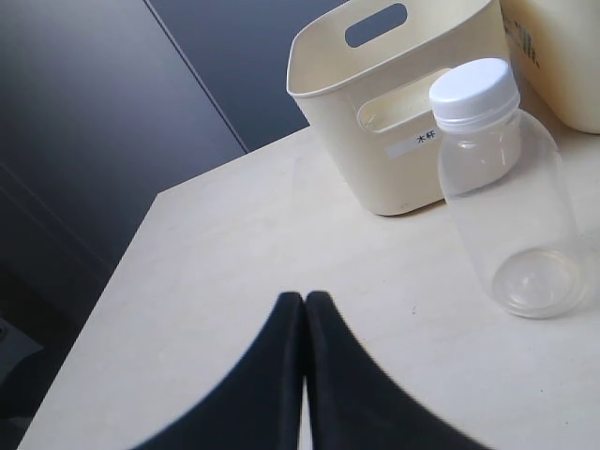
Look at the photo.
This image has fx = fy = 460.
- Report the depth value at the spot at pixel (98,192). In inches, please. No need to be exact.
- 55 inches.
- Please report the distance between the lens and the spot at pixel (487,93). In inches, please. No need to be exact.
- 9 inches.
- What's the distance from my viewpoint to the bottle at (506,197)? In inches, please. No need to be exact.
- 10 inches.
- Report the depth value at the spot at pixel (528,437). In inches, please. No need to be exact.
- 10 inches.
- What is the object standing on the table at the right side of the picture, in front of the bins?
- A clear bottle with a white lid
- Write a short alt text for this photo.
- A gripper points toward a pale tabletop with a clear container and beige bins on it.
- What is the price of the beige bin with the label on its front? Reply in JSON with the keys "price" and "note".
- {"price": null, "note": "The photo doesn't show what the bin costs, so I can't tell."}
